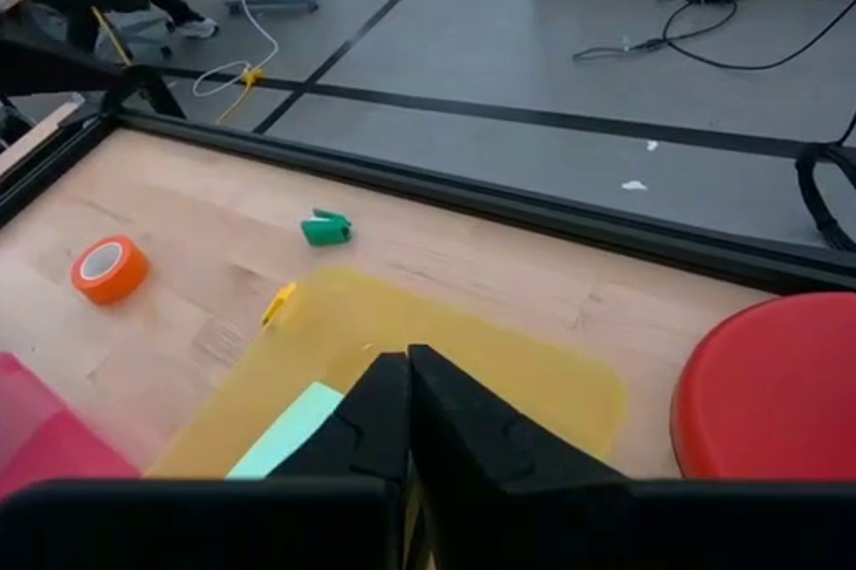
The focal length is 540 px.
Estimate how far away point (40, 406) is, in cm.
40.0
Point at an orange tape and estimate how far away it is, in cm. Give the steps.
Pixel: (108, 274)
Opposite edges: (85, 295), (135, 245)
Span in pixels = √((135 - 85)² + (295 - 245)²) = 71 px
True span ≈ 6.0 cm
Depth = focal length · true span / span in pixels = 540 · 6.0 / 71 = 45.6 cm
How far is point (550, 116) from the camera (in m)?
1.727
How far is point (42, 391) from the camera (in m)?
0.394
